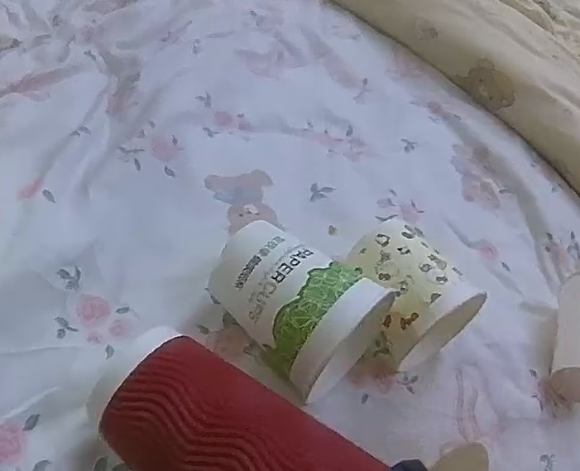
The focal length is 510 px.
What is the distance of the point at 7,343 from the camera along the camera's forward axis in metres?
0.22

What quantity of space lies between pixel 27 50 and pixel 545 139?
20.20 inches

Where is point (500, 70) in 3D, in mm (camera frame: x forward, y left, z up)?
(511, -239, 184)

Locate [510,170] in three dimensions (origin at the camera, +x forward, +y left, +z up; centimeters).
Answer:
(47.5, -22.3, 7.0)

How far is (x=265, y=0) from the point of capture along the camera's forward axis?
0.56m

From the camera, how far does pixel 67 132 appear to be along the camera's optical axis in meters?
0.33

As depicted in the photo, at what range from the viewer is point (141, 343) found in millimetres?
203

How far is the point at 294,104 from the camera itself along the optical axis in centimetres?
44.3

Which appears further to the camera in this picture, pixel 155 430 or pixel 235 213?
pixel 235 213

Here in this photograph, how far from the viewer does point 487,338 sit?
348 millimetres

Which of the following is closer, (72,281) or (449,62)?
(72,281)

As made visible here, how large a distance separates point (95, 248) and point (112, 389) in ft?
0.36

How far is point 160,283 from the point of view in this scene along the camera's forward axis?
289 mm

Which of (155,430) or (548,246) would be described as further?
(548,246)

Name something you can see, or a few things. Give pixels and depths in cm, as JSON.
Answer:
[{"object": "green-printed paper cup", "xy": [294, 315], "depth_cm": 24.0}, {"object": "patterned cup", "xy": [419, 290], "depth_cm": 27.6}, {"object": "floral bedsheet", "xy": [162, 117], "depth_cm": 37.1}]

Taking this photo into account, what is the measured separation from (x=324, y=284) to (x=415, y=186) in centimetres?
21.5

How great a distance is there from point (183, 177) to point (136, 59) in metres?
0.15

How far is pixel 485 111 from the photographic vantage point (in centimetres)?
53.7
